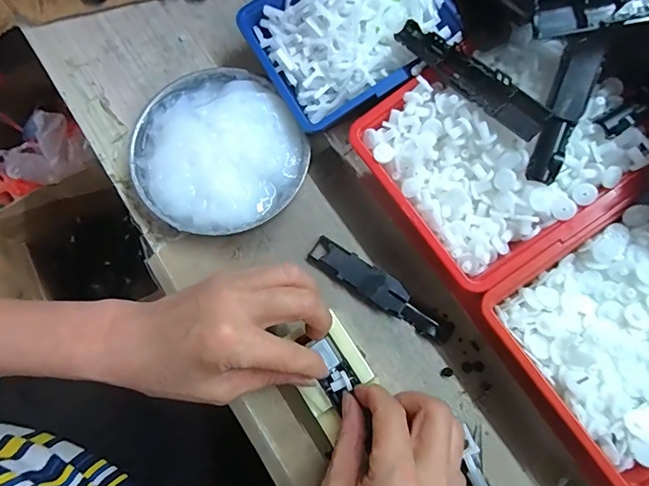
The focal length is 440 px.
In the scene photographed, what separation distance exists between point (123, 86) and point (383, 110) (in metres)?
0.232

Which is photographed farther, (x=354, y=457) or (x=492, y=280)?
(x=492, y=280)

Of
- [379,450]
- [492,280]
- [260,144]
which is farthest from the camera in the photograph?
[260,144]

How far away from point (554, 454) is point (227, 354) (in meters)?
0.237

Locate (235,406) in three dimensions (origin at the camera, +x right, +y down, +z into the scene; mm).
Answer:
(-65, 120, 322)

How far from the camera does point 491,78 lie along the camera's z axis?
28.4 cm

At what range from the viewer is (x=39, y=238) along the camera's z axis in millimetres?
743

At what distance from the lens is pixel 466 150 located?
29.7 cm

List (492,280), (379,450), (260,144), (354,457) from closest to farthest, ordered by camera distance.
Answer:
(379,450) < (354,457) < (492,280) < (260,144)

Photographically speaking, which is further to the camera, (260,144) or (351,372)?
(260,144)

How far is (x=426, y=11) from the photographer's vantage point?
1.052 feet

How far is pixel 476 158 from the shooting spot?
0.295 m

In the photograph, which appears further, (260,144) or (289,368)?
(260,144)

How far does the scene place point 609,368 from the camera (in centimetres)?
27.3

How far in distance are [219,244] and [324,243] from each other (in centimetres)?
8.4

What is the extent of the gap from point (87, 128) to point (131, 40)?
0.090m

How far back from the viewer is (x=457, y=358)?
1.062 ft

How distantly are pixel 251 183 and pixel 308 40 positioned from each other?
0.376 ft

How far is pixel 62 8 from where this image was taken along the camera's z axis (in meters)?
0.392

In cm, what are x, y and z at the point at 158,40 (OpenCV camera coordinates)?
(-14.9, -18.2, 39.3)

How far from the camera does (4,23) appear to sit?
0.379 m

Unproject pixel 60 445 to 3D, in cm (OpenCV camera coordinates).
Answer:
(-20.5, 15.7, 34.0)

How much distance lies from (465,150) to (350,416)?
190mm
